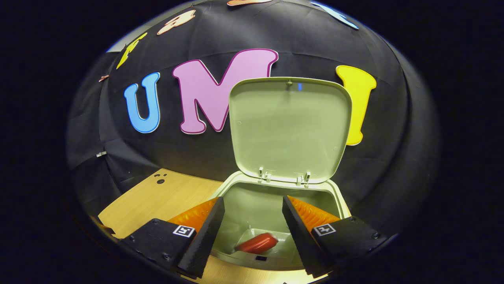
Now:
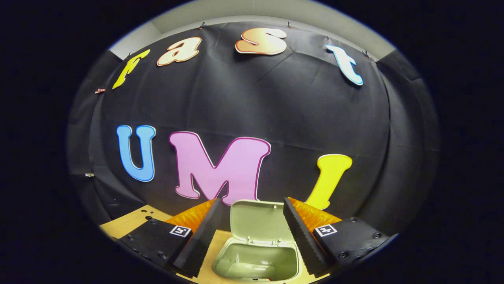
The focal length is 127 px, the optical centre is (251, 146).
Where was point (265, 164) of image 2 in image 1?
[276, 72]
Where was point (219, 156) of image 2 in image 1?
[223, 72]
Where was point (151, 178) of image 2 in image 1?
[157, 124]
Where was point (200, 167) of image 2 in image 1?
[204, 89]
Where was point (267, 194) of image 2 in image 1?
hidden
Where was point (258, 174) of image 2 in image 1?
hidden
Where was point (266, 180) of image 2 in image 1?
hidden
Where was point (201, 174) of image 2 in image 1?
[205, 96]
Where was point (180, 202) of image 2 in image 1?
[189, 144]
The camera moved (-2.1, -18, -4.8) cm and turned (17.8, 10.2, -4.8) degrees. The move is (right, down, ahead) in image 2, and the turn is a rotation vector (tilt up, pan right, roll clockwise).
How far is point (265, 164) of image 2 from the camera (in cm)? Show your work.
Match in image 1: (276, 72)
Lens distortion: too large to triangulate
Depth ≈ 38.7 cm
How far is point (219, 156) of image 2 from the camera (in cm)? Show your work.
Match in image 1: (223, 72)
Lens distortion: too large to triangulate
Depth ≈ 38.6 cm
